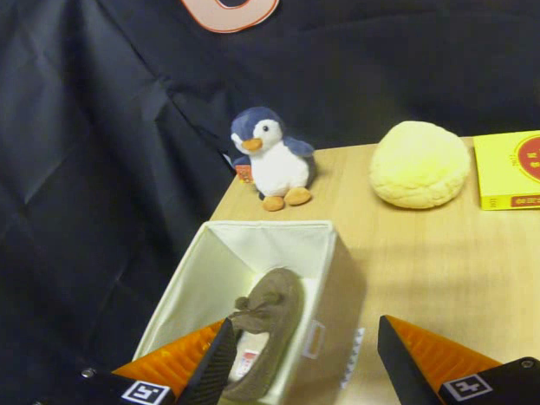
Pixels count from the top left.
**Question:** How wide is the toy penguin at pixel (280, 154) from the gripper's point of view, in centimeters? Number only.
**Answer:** 11.9

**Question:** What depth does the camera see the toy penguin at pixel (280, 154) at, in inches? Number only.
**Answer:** 21.0

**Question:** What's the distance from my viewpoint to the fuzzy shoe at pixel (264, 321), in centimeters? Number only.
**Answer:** 35.9

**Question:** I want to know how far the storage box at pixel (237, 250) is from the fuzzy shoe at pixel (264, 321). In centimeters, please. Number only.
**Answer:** 12.1

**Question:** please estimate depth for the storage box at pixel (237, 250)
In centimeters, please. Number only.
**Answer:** 39.2

